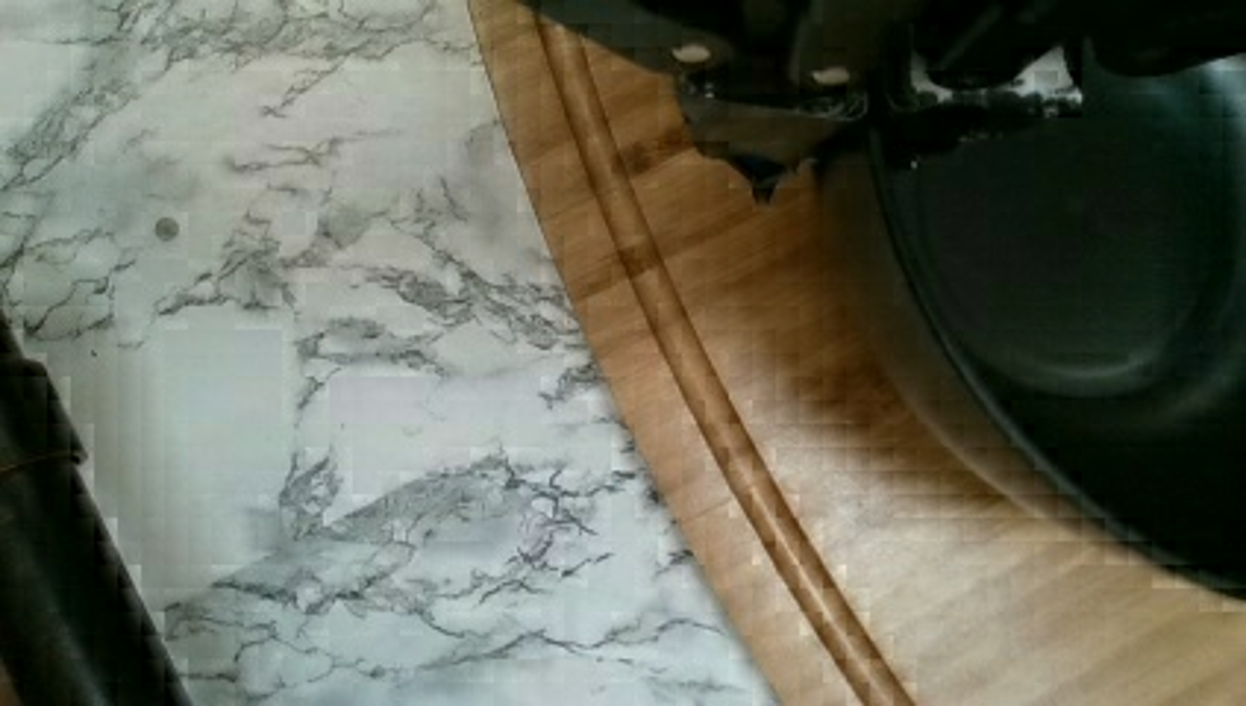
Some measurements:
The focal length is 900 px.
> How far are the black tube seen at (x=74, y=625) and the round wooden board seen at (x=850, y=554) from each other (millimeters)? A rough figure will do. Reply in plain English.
Straight-line distance, the black tube seen at (x=74, y=625) to the round wooden board seen at (x=850, y=554): 158 mm.
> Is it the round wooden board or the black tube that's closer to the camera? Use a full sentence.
Checking the round wooden board against the black tube, the one with less depth is the black tube.
